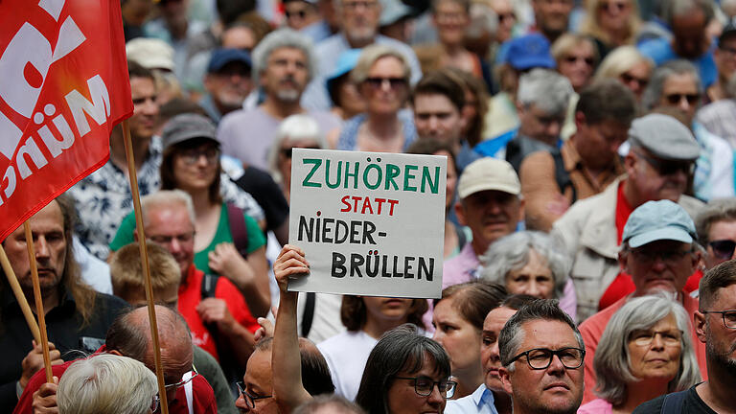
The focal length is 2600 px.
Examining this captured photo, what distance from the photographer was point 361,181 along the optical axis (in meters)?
11.0

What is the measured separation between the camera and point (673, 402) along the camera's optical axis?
1047 cm

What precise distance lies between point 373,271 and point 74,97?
4.79 ft

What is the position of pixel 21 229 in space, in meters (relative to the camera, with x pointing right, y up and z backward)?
(-1.72, -0.11, -12.95)

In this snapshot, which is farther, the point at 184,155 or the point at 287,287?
the point at 184,155

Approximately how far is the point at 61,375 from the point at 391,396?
1.38 metres

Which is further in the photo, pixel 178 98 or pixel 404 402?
pixel 178 98

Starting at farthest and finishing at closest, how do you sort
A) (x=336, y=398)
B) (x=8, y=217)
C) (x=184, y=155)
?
(x=184, y=155) → (x=8, y=217) → (x=336, y=398)

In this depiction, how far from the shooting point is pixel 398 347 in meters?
10.9

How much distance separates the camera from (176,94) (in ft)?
70.6

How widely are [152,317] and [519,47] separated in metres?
12.5

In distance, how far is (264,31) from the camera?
86.1ft

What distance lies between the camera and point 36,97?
10937mm

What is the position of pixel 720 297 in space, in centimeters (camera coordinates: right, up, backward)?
(141, -36, -1043)

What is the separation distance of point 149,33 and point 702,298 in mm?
17087

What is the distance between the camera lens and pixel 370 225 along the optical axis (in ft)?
35.9

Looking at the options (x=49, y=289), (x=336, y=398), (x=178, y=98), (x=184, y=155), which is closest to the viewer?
(x=336, y=398)

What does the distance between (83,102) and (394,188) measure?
1.36 m

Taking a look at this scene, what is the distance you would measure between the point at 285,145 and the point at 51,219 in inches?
221

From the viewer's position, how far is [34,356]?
38.9 ft

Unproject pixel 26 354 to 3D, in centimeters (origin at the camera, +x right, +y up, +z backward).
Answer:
(-163, -70, -1245)

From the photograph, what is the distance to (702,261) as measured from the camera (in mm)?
14312
